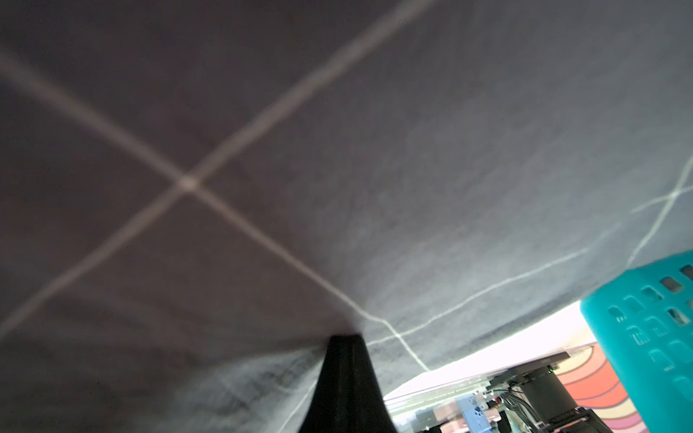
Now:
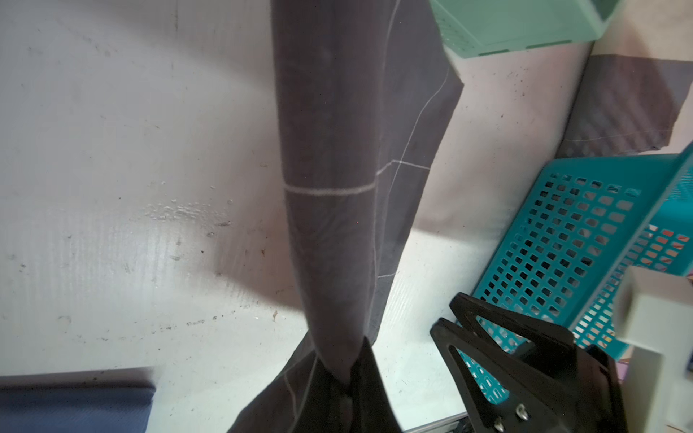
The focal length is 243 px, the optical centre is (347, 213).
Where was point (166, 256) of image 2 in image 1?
out of view
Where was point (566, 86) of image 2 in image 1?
out of view
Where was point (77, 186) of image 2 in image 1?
out of view
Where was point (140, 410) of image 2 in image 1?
out of view
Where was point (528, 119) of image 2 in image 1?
out of view
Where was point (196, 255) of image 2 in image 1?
out of view
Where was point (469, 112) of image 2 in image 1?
out of view
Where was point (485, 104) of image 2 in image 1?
out of view
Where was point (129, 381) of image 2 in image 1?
out of view
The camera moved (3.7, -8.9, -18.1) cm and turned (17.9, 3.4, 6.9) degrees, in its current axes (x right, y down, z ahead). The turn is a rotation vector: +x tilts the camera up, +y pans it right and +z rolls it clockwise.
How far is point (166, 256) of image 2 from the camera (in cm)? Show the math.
Match in image 1: out of view, so can't triangulate
Depth by eye: about 16.0 cm
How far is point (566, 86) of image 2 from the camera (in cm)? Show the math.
Match in image 1: out of view, so can't triangulate
Depth by eye: about 24.8 cm
